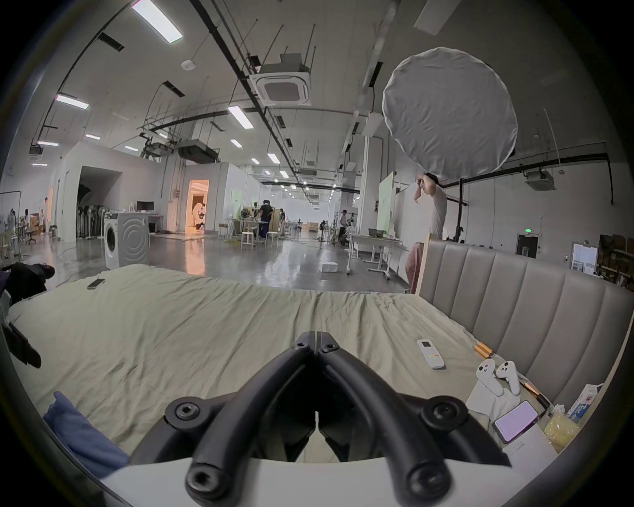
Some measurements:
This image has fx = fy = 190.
How far does the camera sit from pixel (172, 175)?

5.48 m

Could you work out the distance between pixel (177, 248) and pixel (333, 243)?

5.28 m

How much distance separates the camera from pixel (424, 163)?

1.01 m

Which has the larger distance to the camera, pixel (259, 166) or pixel (373, 224)?

pixel (259, 166)

What's the distance from my viewpoint to pixel (294, 376)?

0.06 m

Tell me if pixel (333, 243) is farther away than pixel (177, 248).

yep

